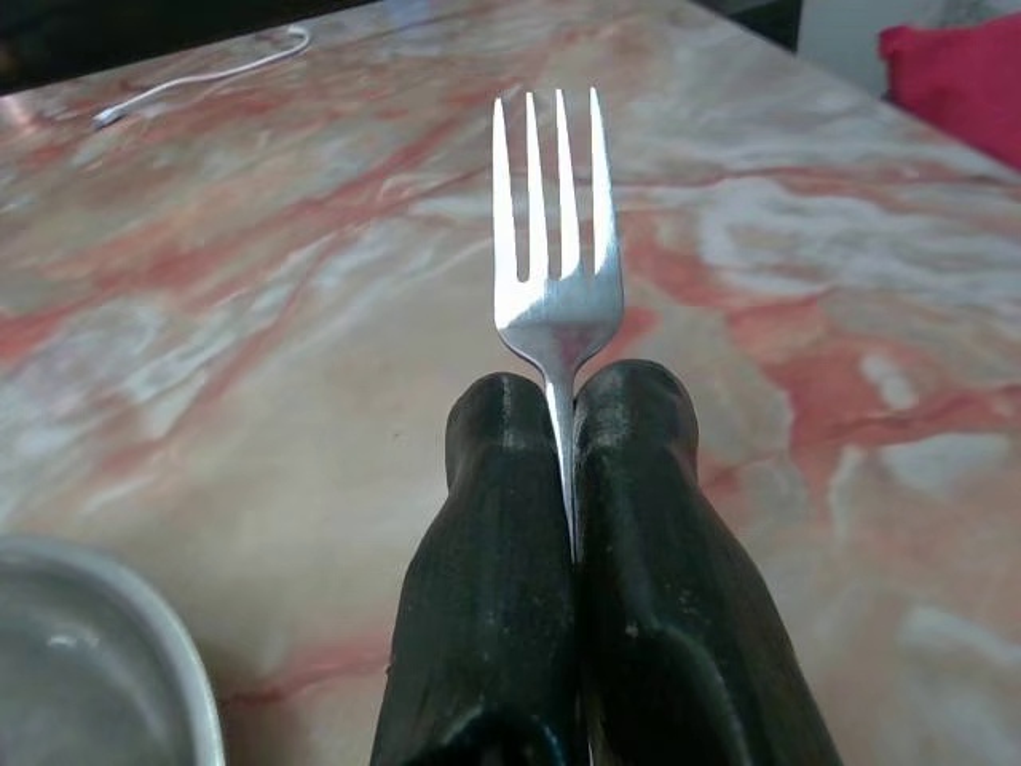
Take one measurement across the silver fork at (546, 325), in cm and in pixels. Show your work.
Real span ≈ 2.2 cm
Edges: (496, 326), (619, 324)
Span in the image = √((619 − 496)² + (326 − 324)²) = 123 px
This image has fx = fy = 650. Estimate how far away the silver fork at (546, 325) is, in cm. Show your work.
Distance from the camera = focal length × real span ÷ span in the image = 650 × 2.2 ÷ 123 = 11.6 cm
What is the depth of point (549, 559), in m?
0.065
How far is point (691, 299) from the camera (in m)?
0.242
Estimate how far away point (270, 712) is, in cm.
15.4
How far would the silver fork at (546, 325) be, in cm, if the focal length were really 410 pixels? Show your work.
Distance from the camera = focal length × real span ÷ span in the image = 410 × 2.2 ÷ 123 = 7.3 cm
